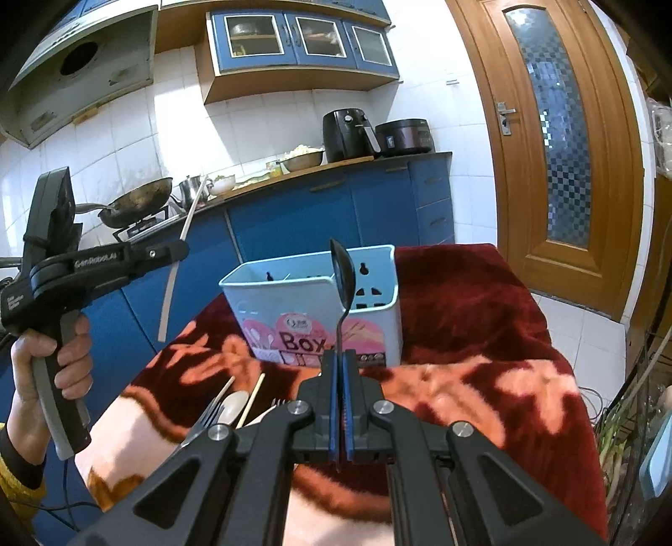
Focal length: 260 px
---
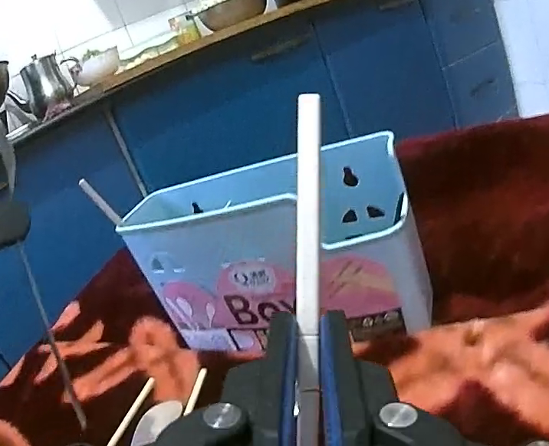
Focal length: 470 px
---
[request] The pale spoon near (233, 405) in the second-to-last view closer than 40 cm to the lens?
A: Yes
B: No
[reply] A
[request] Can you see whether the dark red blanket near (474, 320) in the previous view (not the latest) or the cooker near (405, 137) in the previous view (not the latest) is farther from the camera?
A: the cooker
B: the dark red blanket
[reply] A
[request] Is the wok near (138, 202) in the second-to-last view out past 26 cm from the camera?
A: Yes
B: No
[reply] A
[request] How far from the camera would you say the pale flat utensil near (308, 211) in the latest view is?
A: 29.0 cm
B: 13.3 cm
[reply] B
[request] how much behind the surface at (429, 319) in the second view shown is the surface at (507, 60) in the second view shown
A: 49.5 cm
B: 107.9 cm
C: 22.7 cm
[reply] B
